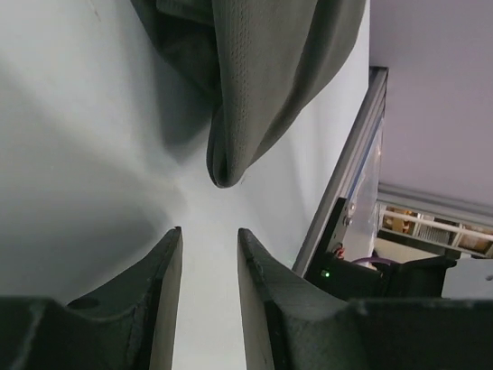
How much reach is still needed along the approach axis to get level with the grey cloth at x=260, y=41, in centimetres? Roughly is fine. 3 centimetres.
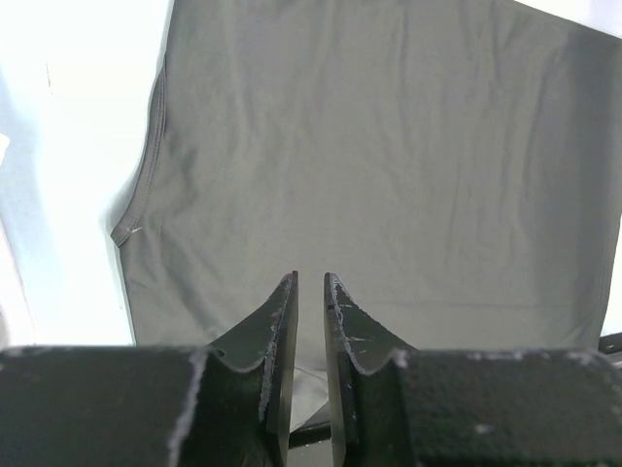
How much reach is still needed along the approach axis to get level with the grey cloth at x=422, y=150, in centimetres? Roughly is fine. 24 centimetres.
